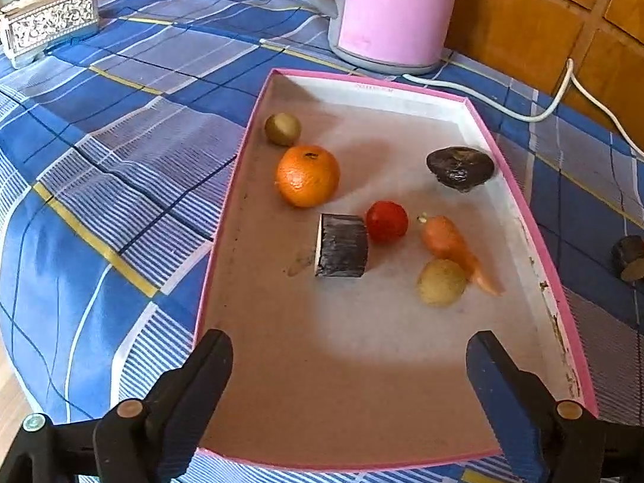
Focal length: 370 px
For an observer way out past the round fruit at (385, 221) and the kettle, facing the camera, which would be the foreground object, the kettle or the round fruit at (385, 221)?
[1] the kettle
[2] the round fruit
[1] the kettle
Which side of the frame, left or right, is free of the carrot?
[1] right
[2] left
[2] left
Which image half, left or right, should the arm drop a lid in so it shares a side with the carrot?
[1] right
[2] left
[1] right
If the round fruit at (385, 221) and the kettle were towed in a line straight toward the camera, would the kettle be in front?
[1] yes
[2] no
[2] no
